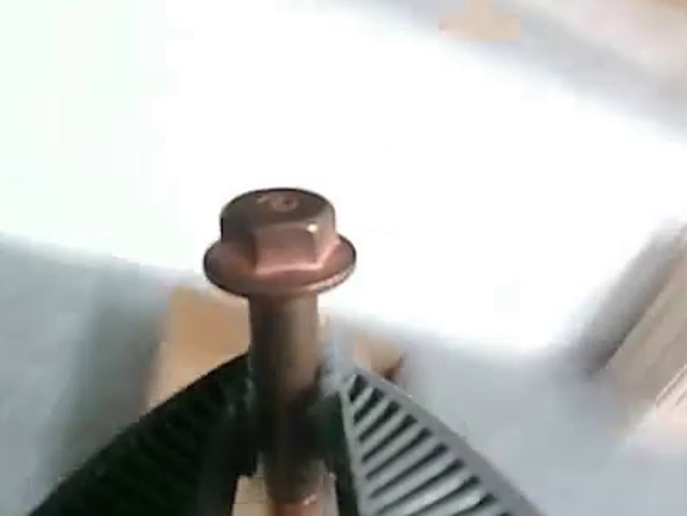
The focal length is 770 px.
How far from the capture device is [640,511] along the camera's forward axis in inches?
22.51

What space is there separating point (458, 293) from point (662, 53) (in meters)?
0.227

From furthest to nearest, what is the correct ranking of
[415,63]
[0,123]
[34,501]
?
[415,63]
[0,123]
[34,501]

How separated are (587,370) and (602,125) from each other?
25.0 centimetres

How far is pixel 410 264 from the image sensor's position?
59.2 cm

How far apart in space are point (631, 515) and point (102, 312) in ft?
1.301

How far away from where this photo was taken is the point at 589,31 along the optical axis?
1.718ft

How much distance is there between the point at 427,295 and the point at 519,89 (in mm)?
174

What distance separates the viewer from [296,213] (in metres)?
0.107

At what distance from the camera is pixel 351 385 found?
0.380 feet

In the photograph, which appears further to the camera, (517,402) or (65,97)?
(517,402)

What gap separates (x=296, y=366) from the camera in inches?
4.52

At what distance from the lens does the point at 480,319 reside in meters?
0.647

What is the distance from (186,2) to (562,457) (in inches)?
16.29

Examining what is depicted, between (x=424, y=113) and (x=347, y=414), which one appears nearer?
(x=347, y=414)

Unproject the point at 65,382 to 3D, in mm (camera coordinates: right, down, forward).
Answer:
(-151, 67, 410)

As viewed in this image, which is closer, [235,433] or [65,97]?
[235,433]

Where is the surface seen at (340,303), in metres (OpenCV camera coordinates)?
(-0.002, 0.036, 0.594)

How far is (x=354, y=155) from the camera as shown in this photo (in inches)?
20.67

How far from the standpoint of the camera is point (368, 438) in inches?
4.09

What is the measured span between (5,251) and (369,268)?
256 millimetres

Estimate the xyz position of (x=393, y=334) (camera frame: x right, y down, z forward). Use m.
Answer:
(0.040, 0.061, 0.617)

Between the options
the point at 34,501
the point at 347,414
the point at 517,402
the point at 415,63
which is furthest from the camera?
the point at 517,402
